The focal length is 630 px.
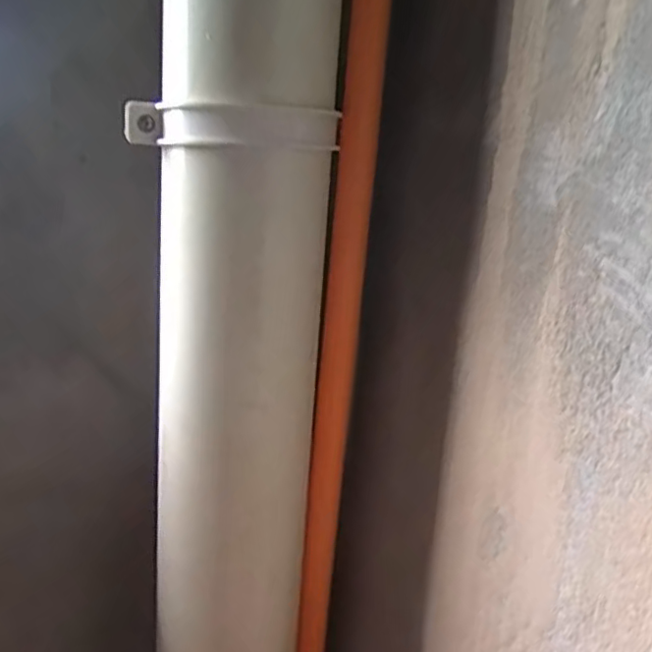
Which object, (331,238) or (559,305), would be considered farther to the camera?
(331,238)

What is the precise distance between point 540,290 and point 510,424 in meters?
0.08

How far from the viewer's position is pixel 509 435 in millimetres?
361

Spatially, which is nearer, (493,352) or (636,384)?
(636,384)

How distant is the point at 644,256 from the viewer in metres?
0.28

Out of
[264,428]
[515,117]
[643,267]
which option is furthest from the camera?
[264,428]

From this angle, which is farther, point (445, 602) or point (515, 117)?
point (445, 602)

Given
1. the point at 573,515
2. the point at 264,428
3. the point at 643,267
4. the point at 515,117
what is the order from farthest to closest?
the point at 264,428 > the point at 515,117 > the point at 573,515 > the point at 643,267

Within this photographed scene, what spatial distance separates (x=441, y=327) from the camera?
1.386 ft

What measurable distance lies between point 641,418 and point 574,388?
1.55 inches

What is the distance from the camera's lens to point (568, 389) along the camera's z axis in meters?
0.32

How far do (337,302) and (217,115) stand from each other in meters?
0.15

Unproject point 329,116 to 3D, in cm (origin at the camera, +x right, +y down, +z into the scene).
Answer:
(0.2, -13.8, 41.2)

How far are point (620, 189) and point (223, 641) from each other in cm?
39.6

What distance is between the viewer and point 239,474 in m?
0.42

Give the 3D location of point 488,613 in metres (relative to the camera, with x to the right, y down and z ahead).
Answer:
(0.099, 0.174, 0.381)

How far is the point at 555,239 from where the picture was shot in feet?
1.07

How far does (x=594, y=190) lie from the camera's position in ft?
0.99

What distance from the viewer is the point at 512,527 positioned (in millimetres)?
362

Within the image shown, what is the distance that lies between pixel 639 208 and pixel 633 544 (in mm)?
152

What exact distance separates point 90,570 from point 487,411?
15.96 inches

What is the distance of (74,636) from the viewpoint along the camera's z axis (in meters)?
0.58

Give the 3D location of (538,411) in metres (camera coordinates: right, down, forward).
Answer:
(0.114, 0.046, 0.337)
